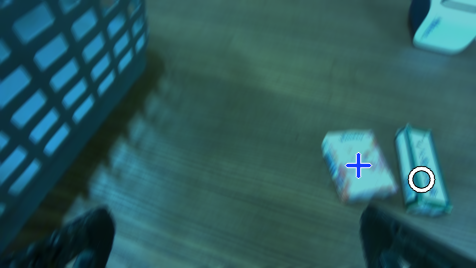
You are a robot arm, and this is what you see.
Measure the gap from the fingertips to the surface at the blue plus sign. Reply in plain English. Roughly 19.5 centimetres.
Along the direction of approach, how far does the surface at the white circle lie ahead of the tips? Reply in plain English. It's 13.2 centimetres.
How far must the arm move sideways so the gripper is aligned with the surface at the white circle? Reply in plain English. Approximately 19.0 centimetres to the right.
